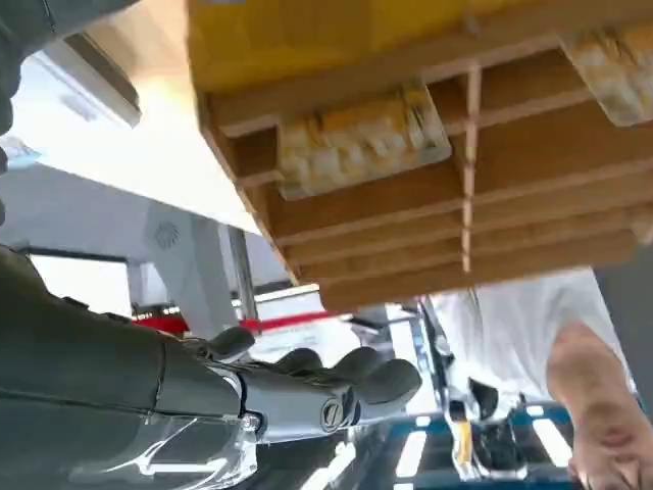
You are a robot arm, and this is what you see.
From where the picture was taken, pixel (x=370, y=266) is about 264mm away.
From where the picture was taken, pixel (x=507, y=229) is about 254mm away.
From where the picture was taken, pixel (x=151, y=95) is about 261mm away.
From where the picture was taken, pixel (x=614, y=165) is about 204mm away.
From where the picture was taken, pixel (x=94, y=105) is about 202mm away.
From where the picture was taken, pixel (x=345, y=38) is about 161mm away.
